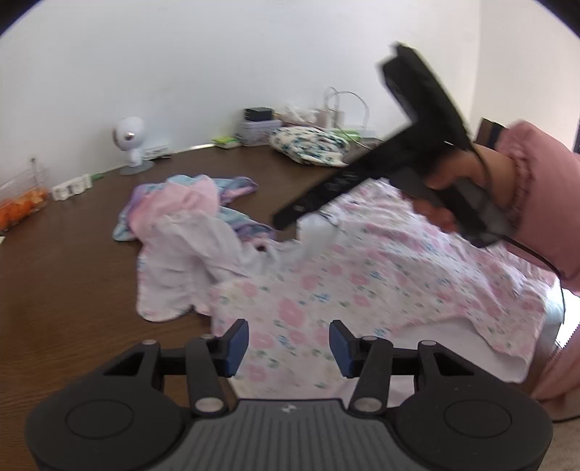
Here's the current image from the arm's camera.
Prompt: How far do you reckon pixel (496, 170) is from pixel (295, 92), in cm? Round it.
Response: They're about 67 centimetres apart.

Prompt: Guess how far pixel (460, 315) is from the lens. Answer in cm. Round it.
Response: About 24 centimetres.

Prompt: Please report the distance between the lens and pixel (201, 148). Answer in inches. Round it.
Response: Roughly 25 inches from the viewpoint.

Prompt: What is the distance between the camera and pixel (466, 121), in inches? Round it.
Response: Depth: 41 inches.

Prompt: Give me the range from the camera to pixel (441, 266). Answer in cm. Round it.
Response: 29 centimetres.

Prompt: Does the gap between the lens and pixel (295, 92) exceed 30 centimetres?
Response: yes

